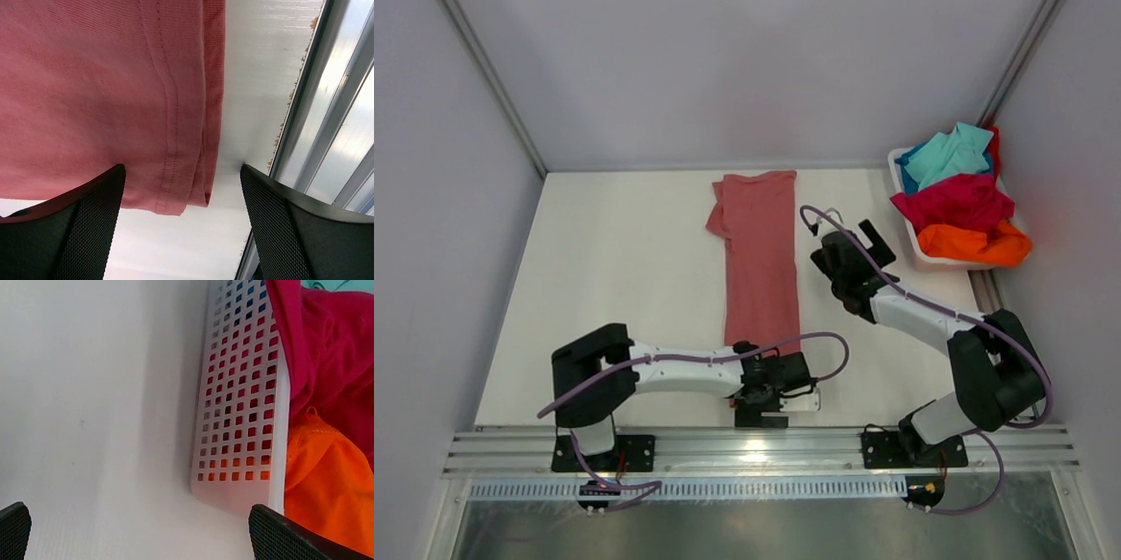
Query: How should I move, left or right, to get my gripper in line with the tub @ column 238, row 381?
Result: right
Query: Depth reading at the tub @ column 238, row 381 in centimeters? Just the number.
Result: 28.5
